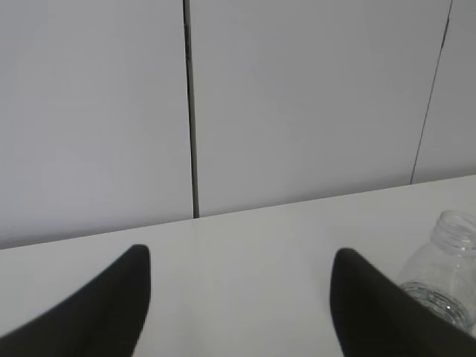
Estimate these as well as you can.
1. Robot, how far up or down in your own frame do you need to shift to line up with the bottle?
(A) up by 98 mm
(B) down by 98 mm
(B)
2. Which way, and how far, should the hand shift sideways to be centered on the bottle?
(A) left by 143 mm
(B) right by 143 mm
(B)
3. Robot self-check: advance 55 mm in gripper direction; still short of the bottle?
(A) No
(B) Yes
(B)
